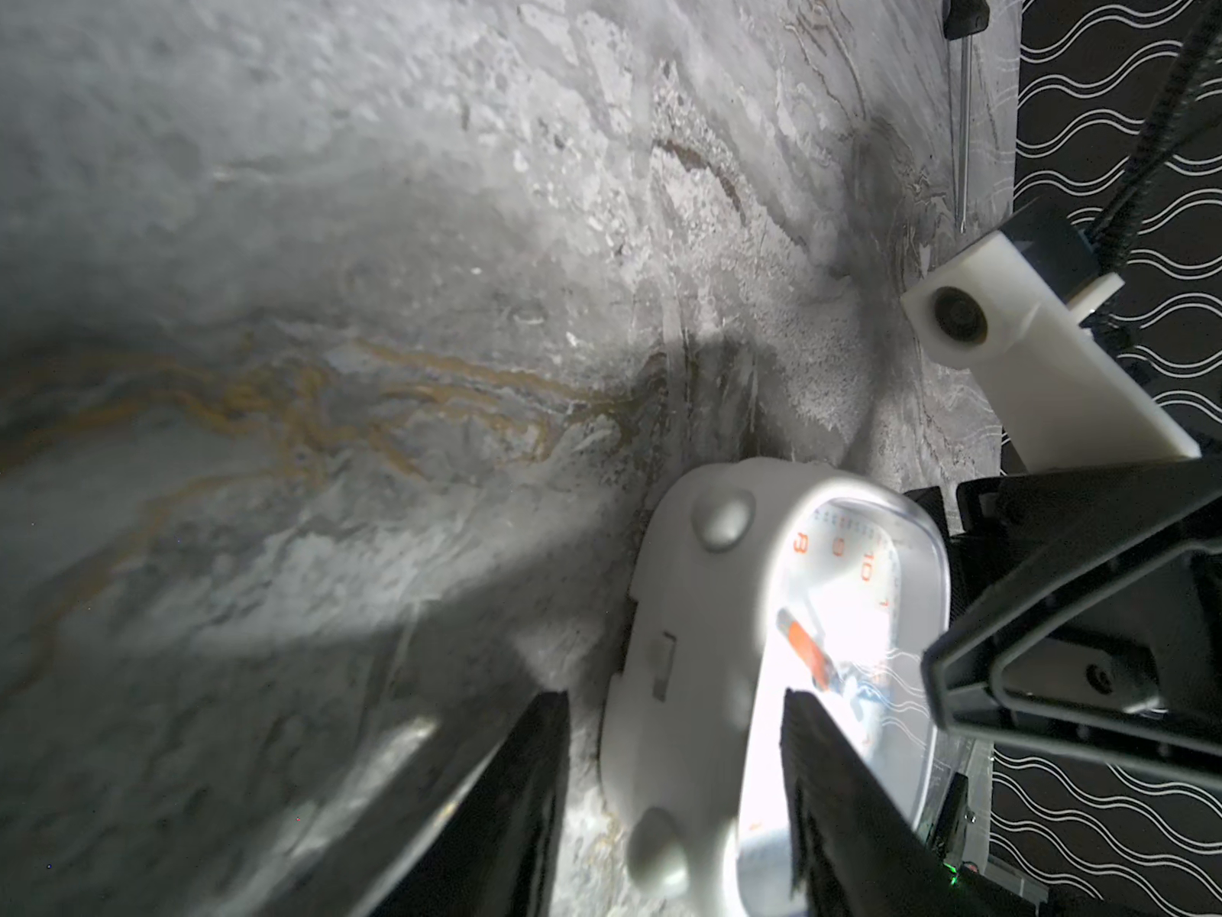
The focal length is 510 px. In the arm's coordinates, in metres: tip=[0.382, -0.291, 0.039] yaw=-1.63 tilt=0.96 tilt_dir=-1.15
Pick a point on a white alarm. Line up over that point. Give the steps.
White alarm: pixel (728, 594)
Going straight down, the gripper lands at: (680, 724)
Offset right in the image ~ 0.008 m
Offset up in the image ~ 0.022 m
Image right, in the arm's axes = (cos(yaw), sin(yaw)) = (cos(-1.63), sin(-1.63)) = (-0.059, -0.998)
Image up, in the arm's axes = (-sin(yaw), cos(yaw)) = (0.998, -0.059)
Move = offset right * image right + offset up * image up = 0.008 * (-0.059, -0.998) + 0.022 * (0.998, -0.059) = (0.021, -0.009) m
Target = tip + move = (0.382, -0.291) + (0.021, -0.009) = (0.403, -0.300) m
Distance to move = sqrt(0.021**2 + (-0.009)**2) = 0.023 m
Lined up already (within 0.02 m)? 0.023 >= 0.02, so no
